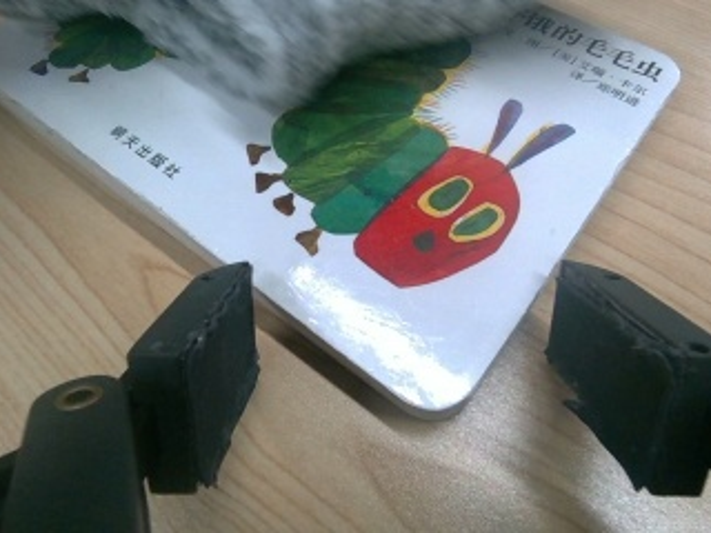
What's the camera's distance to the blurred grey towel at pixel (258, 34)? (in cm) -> approx. 12.4cm
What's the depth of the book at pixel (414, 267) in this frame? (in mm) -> approx. 111mm
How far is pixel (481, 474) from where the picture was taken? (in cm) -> approx. 9.5cm
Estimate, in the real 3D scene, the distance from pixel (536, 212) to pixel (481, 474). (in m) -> approx. 0.062m
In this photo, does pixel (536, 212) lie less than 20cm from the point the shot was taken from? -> yes
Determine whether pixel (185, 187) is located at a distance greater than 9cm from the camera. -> yes
